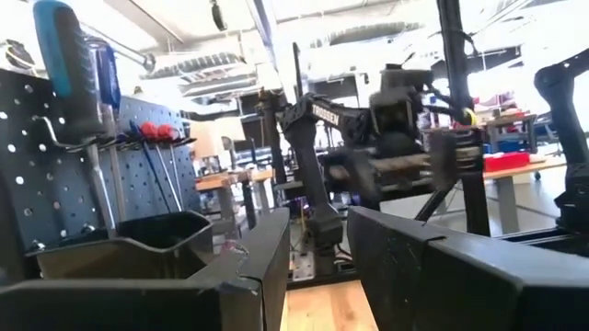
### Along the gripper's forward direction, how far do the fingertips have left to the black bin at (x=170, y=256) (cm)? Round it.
8 centimeters

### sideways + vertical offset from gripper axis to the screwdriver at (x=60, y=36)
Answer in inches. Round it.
8 inches to the left / 3 inches up

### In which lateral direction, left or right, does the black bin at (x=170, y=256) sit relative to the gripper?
left

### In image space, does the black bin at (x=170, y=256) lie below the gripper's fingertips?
yes

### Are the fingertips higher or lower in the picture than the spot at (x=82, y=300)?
higher

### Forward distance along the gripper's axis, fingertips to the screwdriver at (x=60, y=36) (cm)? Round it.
18 centimeters

